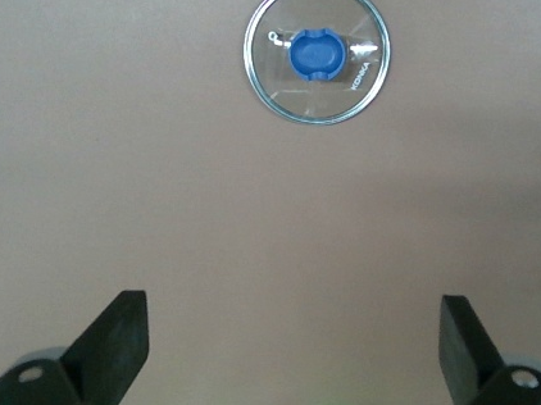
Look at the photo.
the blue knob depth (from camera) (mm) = 549
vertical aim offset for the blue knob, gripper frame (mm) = up 122
